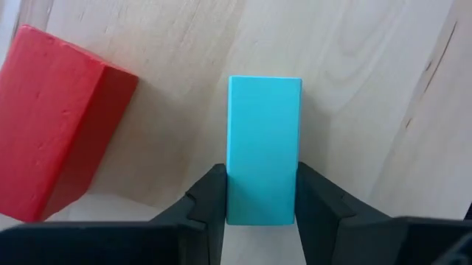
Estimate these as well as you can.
> If a wiper moved rightward across the whole photo, which would it pass later, the teal block located at [264, 98] or the red block located at [66, 91]?
The teal block
> Suppose the teal block located at [264, 98] stays put and the red block located at [66, 91] is blown away from it. Would the red block located at [66, 91] drift to the right in the photo?
No
